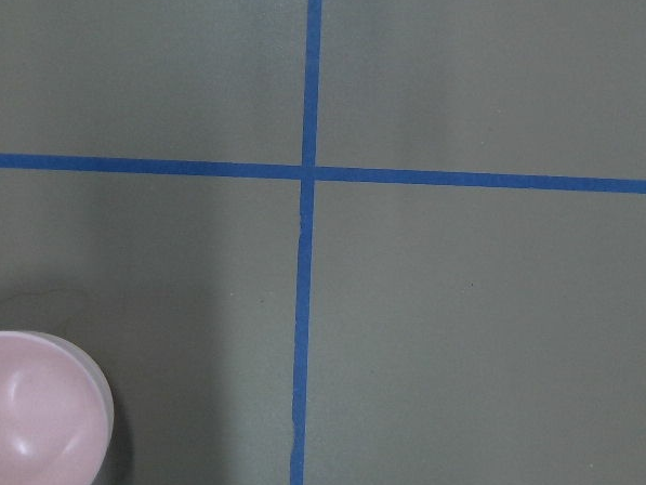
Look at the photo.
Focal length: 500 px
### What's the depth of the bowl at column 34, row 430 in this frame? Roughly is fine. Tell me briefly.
Close to 14 inches.

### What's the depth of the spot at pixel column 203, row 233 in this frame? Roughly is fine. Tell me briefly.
Close to 14 inches.

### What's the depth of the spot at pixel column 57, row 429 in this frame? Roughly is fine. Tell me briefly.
Close to 14 inches.

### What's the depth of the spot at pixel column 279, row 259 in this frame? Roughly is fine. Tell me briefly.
Close to 14 inches.

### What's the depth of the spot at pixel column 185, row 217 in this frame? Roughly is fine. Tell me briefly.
Close to 14 inches.

